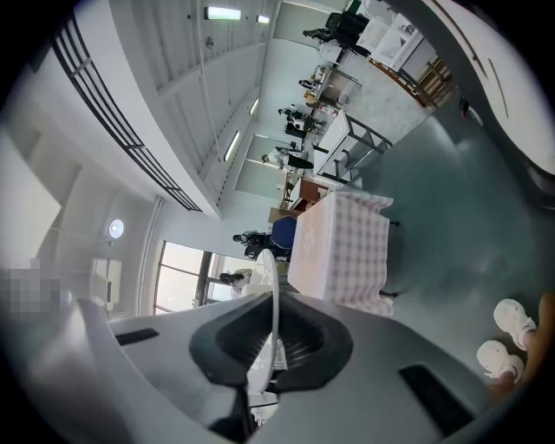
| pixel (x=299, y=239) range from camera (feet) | 3.6 |
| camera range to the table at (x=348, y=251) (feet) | 2.0 |
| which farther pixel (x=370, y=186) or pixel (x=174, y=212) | pixel (x=174, y=212) |
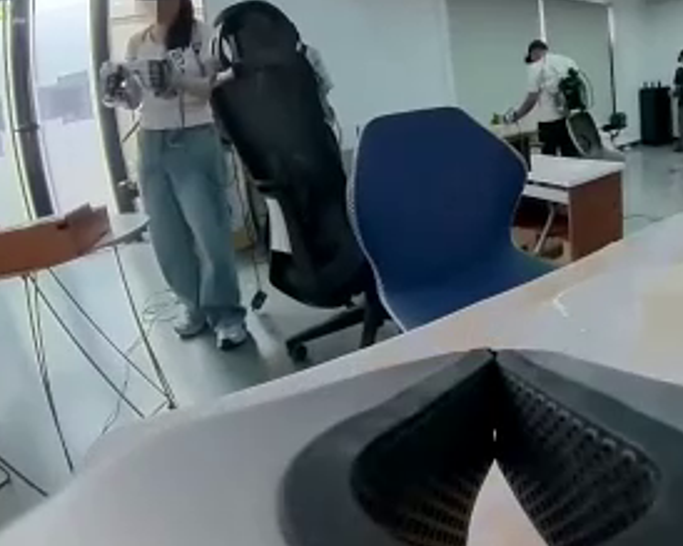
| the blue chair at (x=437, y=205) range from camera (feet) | 2.7 |
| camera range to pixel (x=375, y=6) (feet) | 9.9 |
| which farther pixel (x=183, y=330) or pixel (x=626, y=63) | pixel (x=626, y=63) |
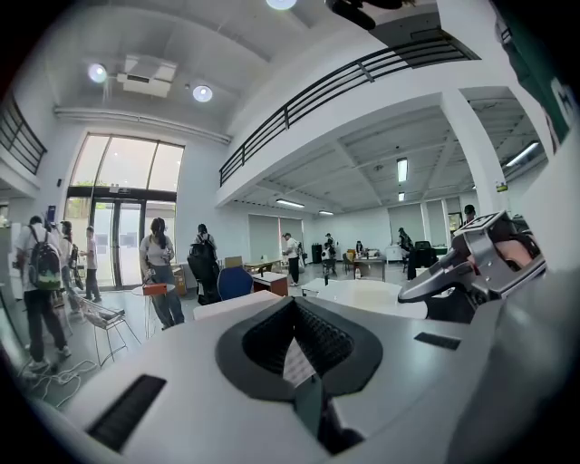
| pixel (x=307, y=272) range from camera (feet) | 18.0 |
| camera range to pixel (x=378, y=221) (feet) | 17.3 |
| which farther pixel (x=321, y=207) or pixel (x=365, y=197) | pixel (x=321, y=207) |
